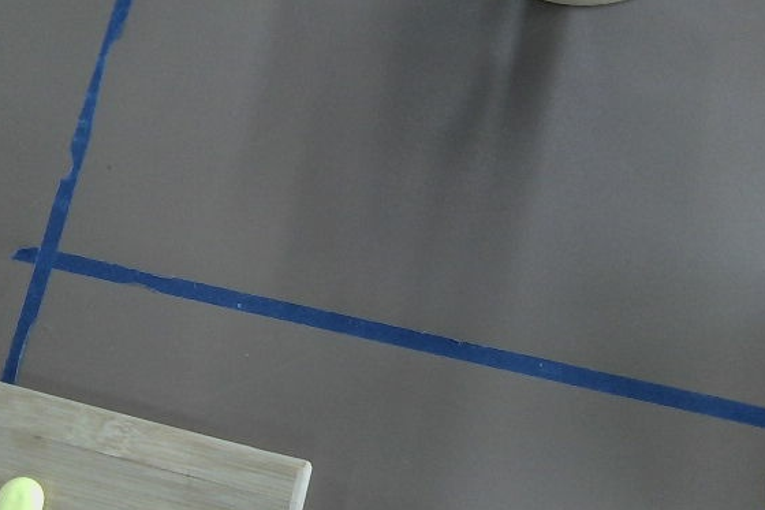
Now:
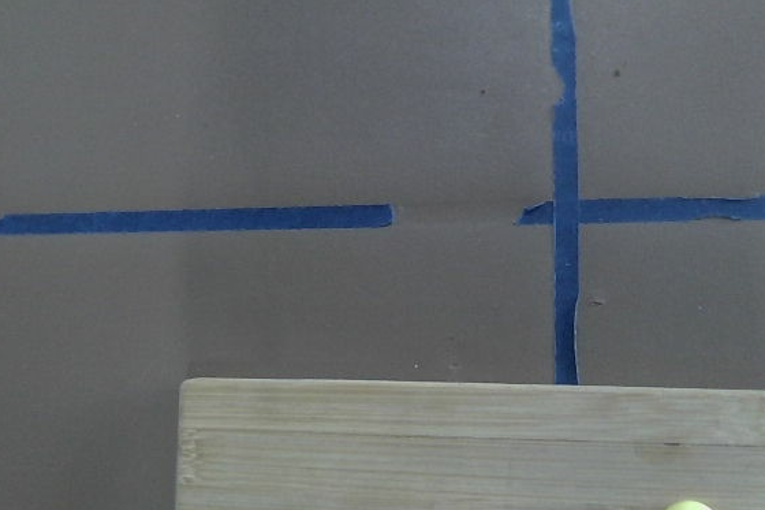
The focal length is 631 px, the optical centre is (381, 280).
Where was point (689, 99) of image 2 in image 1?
[150, 197]
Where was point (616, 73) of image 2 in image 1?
[109, 166]
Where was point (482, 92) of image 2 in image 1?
[17, 157]
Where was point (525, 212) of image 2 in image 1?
[18, 251]
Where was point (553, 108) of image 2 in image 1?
[60, 181]
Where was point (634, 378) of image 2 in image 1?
[53, 387]
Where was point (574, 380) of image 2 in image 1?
[13, 380]
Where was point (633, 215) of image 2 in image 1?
[88, 271]
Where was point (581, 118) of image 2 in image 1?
[76, 193]
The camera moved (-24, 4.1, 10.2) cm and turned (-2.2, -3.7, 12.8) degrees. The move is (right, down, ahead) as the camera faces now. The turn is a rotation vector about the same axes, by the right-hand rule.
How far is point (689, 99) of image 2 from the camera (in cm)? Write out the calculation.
Match in image 1: (150, 197)
Lens distortion: small
Without the rotation = (150, 197) rotated by (2.2, 3.7, -12.8) degrees = (179, 222)
Disparity in x = 179 - 689 = -510 px
Pixels from centre = 179 - 381 = -202 px
Depth = (focal length · move right - pixels from centre · move ahead) / disparity = (631 · (-24) - (-202) · 10.2) / (-510) = (-15144 - (-2060.4)) / (-510) = -13083.6 / (-510) = 25.7 cm
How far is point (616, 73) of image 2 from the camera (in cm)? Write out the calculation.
Match in image 1: (109, 166)
Lens distortion: small
Without the rotation = (109, 166) rotated by (2.2, 3.7, -12.8) degrees = (134, 202)
Disparity in x = 134 - 616 = -482 px
Pixels from centre = 134 - 381 = -247 px
Depth = (focal length · move right - pixels from centre · move ahead) / disparity = (631 · (-24) - (-247) · 10.2) / (-482) = (-15144 - (-2519.4)) / (-482) = -12624.6 / (-482) = 26.2 cm
